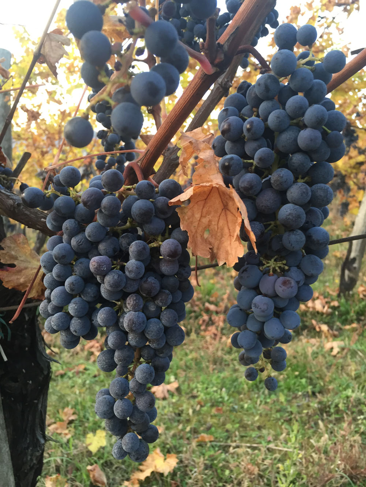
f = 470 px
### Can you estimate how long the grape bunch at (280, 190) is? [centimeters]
It's 20.5cm long.

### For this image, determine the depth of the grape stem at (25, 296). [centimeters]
Estimated at 31.8cm.

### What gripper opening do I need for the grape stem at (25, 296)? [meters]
About 0.003m, judging by the image.

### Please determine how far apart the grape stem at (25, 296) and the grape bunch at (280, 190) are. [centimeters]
Looks like 18.4cm.

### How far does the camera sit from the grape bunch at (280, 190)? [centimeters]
It's roughly 26.1cm from the lens.

